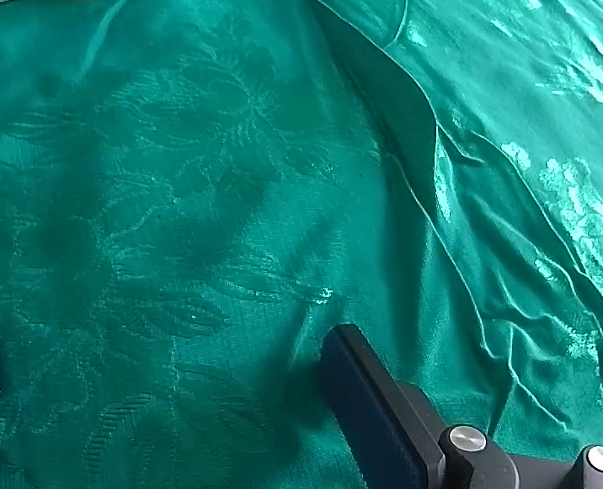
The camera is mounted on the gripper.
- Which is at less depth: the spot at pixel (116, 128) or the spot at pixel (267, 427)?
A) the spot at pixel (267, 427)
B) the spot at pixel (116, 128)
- A
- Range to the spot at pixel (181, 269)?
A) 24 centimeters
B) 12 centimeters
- A
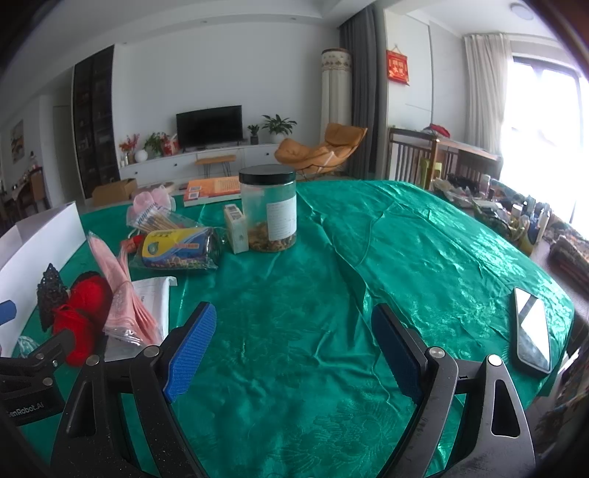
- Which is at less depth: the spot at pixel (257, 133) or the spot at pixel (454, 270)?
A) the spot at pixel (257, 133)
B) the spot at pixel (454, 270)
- B
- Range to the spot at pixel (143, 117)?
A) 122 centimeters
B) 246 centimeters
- B
